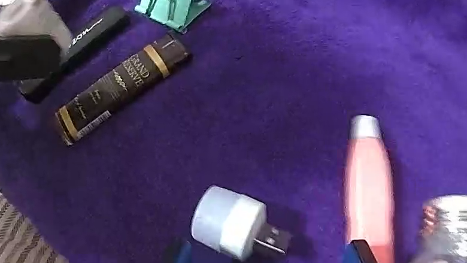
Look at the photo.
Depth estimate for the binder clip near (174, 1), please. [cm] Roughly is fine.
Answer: 19 cm.
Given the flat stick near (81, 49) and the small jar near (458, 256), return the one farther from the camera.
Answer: The flat stick.
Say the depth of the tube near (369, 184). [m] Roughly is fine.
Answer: 0.14 m.
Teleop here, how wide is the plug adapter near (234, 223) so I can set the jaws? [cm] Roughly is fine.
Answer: 2 cm.
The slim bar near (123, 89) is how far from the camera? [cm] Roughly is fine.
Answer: 17 cm.
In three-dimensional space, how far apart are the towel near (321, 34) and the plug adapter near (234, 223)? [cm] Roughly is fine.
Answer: 11 cm.
